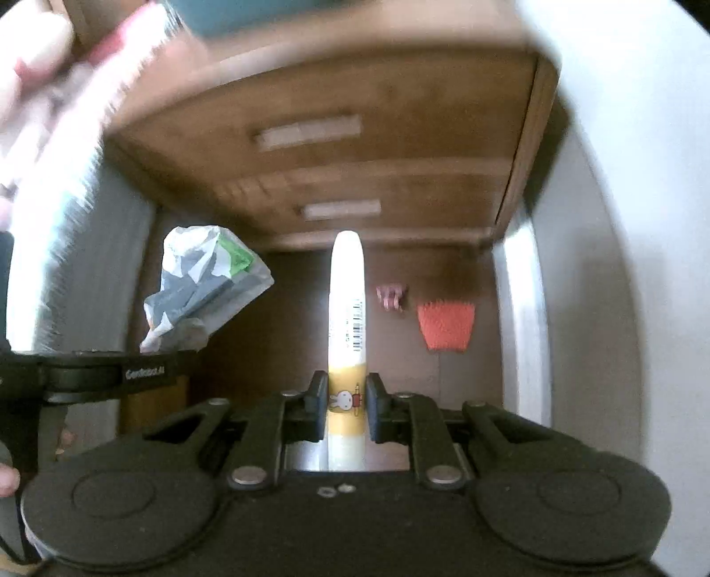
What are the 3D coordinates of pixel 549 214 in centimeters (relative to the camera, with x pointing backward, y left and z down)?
(-41.3, -30.6, -13.5)

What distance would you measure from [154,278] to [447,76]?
0.46 meters

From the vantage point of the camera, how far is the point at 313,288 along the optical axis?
26.16 inches

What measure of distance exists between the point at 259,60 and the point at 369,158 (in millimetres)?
176

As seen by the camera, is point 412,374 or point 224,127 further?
point 412,374

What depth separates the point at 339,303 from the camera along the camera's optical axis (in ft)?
0.47

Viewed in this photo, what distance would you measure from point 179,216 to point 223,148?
186 millimetres

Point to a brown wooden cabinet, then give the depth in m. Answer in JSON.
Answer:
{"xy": [337, 147], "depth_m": 0.344}

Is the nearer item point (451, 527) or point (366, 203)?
point (451, 527)

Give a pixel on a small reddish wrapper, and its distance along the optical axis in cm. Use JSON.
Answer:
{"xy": [391, 296], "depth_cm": 62.2}

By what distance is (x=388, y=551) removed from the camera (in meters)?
0.04

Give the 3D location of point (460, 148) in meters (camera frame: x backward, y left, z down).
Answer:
(-0.327, -0.129, -0.177)

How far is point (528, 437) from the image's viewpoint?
7.0 centimetres

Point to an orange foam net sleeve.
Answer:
[445, 326]

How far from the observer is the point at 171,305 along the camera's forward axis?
191 mm

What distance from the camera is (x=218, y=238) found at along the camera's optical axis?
0.20 m

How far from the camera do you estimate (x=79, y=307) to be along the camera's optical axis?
0.28 meters

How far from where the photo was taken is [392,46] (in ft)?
0.68

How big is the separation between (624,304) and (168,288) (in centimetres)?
39.8

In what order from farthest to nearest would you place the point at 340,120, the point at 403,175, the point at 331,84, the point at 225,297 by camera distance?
1. the point at 403,175
2. the point at 340,120
3. the point at 331,84
4. the point at 225,297

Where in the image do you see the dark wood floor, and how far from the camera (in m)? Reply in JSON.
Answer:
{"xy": [284, 337], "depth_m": 0.646}
